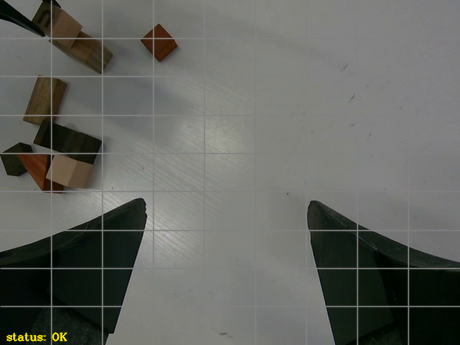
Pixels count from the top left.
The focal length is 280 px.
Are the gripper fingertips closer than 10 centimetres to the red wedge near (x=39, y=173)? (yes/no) no
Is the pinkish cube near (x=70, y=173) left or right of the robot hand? For the pinkish cube near (x=70, y=173), it's left.
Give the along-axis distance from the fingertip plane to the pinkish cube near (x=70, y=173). Something like 10.7 centimetres.
